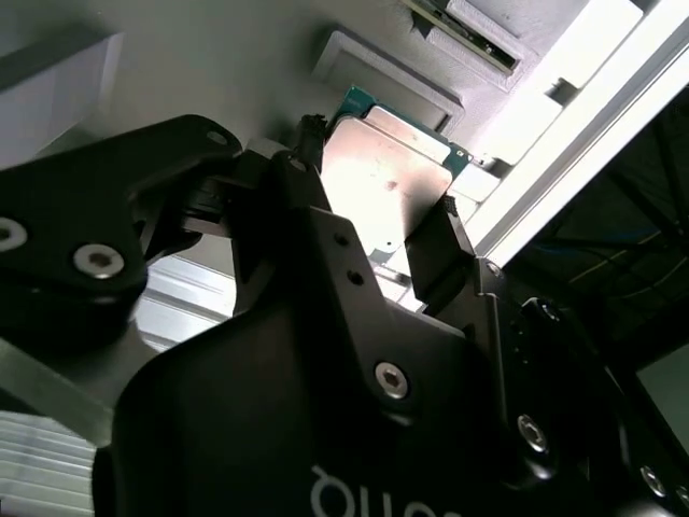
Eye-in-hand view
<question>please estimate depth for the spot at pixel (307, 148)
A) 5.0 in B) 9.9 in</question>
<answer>A) 5.0 in</answer>
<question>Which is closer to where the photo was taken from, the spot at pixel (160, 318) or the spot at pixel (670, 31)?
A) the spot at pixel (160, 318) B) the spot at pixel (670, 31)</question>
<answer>B) the spot at pixel (670, 31)</answer>
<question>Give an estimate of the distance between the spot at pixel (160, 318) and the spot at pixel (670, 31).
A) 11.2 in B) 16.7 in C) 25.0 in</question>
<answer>A) 11.2 in</answer>
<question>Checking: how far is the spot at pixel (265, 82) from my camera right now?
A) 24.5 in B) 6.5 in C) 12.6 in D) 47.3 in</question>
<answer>B) 6.5 in</answer>
